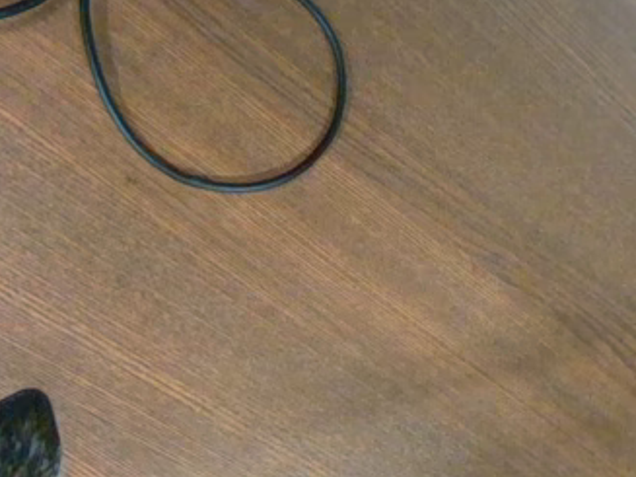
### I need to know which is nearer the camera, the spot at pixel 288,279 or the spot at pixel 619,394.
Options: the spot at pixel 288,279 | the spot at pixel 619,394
the spot at pixel 288,279

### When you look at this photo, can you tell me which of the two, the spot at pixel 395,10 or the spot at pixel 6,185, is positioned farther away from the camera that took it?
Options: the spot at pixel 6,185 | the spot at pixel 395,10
the spot at pixel 395,10

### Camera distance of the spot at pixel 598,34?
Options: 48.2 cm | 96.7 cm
48.2 cm

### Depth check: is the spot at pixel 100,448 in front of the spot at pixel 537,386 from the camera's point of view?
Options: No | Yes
Yes

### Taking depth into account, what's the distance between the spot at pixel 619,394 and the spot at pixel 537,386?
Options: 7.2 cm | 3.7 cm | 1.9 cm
7.2 cm

